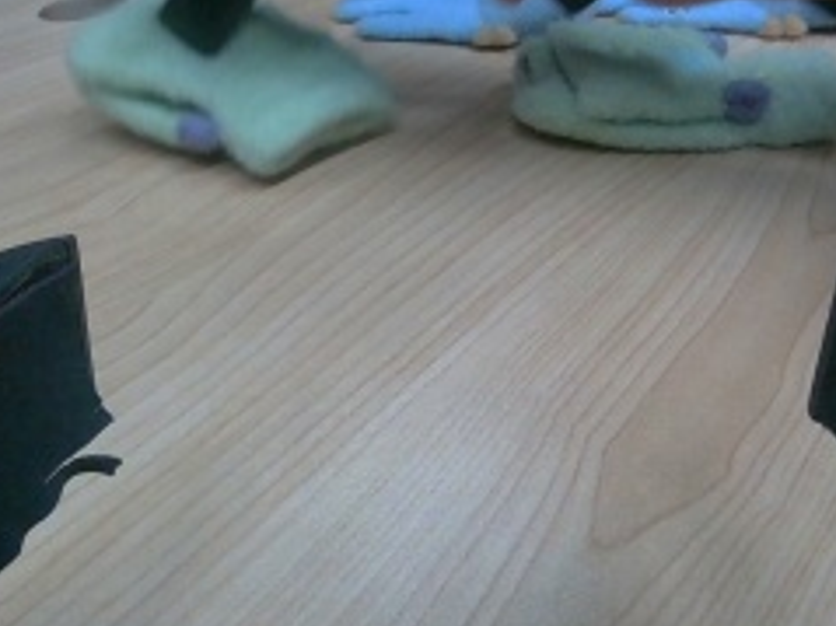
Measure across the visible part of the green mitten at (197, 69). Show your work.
Actual span ≈ 11.4 cm
Edges: (83, 31), (378, 130)
Apparent span = sqrt((378 - 83)^2 + (130 - 31)^2) = 311 px
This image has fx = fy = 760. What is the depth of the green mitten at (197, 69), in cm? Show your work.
Distance from the camera = focal length * actual span / apparent span = 760 * 11.4 / 311 = 27.9 cm
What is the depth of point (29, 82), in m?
0.344
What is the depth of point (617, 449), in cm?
16.1
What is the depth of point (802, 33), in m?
0.337
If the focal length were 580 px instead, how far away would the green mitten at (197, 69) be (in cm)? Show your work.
Distance from the camera = focal length * actual span / apparent span = 580 * 11.4 / 311 = 21.3 cm
